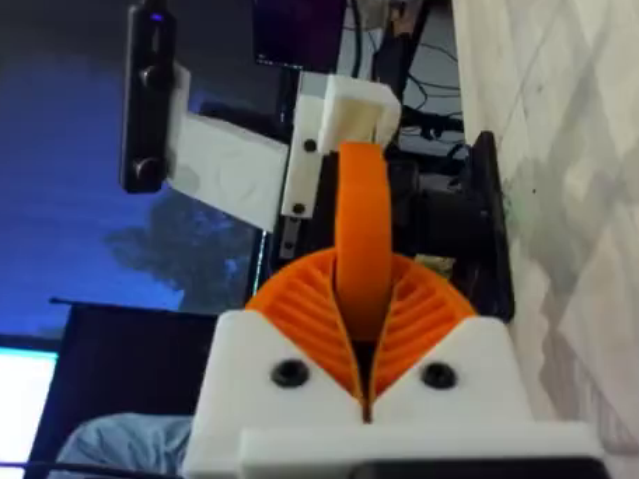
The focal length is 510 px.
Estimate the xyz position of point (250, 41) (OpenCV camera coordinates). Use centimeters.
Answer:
(-38.2, -110.0, 285.4)

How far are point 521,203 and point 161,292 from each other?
2.212 meters

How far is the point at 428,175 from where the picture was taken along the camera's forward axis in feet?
8.106

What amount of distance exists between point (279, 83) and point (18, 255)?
151.6cm

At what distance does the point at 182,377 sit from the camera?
197.3 cm

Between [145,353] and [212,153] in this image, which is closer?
[212,153]

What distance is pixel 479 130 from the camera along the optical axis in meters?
0.538

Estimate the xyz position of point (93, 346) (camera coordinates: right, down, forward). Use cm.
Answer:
(-84.8, 40.3, 199.3)

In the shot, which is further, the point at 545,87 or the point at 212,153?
the point at 545,87

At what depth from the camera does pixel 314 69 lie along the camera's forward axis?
215.5cm

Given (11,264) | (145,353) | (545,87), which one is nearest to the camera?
(545,87)

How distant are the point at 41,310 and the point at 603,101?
2508 millimetres

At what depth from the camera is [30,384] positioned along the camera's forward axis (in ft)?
7.387

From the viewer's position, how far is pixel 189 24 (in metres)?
2.861

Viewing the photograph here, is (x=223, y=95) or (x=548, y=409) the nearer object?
(x=548, y=409)

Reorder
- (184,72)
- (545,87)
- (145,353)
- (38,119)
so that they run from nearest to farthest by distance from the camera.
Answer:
(184,72)
(545,87)
(145,353)
(38,119)

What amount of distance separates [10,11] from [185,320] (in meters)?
2.036

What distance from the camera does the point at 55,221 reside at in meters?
2.491

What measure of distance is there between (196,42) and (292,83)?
1.865ft

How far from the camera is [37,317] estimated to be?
2.345 meters

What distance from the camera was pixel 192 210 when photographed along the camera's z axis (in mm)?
2561

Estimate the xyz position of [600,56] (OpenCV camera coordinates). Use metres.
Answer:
(0.188, -0.123, 0.330)

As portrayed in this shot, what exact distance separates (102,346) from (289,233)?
189.5cm
